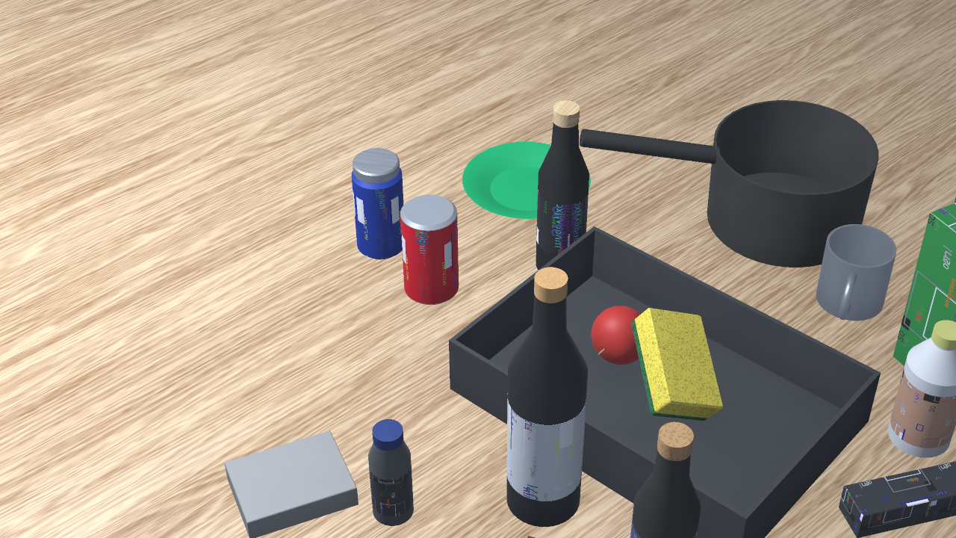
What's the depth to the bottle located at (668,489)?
That's 1.23 m.

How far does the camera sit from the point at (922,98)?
2.01 m.

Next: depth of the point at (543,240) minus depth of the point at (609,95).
I'd say -0.33 m.

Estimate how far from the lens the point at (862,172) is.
1.77 m, roughly.

